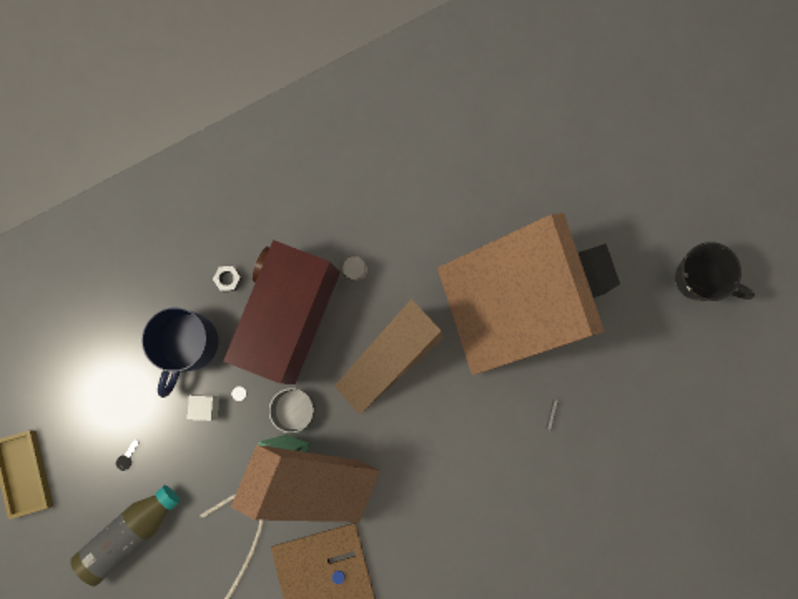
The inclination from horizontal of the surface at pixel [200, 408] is 0 degrees.
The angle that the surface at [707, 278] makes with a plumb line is 90 degrees.
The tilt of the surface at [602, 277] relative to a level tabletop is 1 degree.
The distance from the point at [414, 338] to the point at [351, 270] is 6.5 inches.
